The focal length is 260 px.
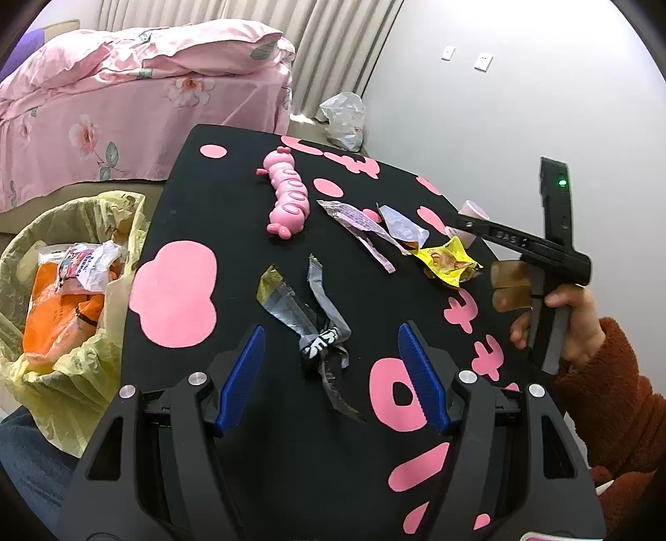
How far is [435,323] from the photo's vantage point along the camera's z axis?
22.9cm

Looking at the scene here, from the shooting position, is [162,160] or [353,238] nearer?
[353,238]

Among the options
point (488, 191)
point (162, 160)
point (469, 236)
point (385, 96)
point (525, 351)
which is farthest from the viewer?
point (385, 96)

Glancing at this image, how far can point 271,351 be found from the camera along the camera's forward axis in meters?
0.15

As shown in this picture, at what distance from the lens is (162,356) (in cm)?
11.9

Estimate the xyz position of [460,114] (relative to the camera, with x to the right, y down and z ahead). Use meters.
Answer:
(0.557, -0.646, 0.848)

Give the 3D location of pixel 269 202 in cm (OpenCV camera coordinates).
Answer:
(-6.4, -6.7, 25.9)

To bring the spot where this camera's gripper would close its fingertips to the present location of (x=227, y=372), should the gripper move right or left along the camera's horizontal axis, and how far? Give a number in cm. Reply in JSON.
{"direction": "left", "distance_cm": 3.5}

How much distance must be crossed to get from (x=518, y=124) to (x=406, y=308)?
0.83 meters

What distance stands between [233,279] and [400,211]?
0.28 metres

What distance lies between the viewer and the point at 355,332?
18.7 centimetres

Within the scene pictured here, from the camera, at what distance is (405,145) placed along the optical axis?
50.20 inches

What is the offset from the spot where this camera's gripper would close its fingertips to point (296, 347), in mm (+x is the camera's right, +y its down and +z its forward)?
(-22, 18, 29)

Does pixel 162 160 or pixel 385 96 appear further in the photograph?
pixel 385 96

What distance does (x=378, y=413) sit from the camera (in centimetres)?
14.6

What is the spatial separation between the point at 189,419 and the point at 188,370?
8.2 cm

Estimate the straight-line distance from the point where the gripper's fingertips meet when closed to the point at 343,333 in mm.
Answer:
27

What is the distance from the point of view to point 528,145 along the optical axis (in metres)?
0.55

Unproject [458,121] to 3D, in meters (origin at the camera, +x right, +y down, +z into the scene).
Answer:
(0.550, -0.620, 0.868)

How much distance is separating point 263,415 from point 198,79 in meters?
0.56

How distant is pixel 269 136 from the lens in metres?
0.40

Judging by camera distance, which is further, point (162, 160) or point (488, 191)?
point (488, 191)

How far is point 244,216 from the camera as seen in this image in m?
0.23

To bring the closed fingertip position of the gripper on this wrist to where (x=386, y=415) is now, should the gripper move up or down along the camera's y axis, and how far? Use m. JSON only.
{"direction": "down", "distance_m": 0.065}

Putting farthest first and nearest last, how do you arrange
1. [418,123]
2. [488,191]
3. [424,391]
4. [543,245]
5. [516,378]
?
[418,123] > [488,191] > [516,378] > [543,245] > [424,391]

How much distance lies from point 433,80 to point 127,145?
1361mm

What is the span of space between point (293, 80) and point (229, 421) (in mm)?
2375
